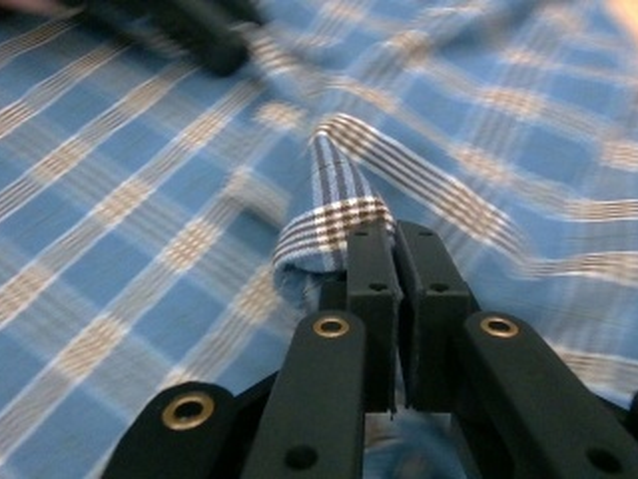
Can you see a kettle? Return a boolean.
False
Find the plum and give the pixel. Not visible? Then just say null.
null
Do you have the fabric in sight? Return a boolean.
True
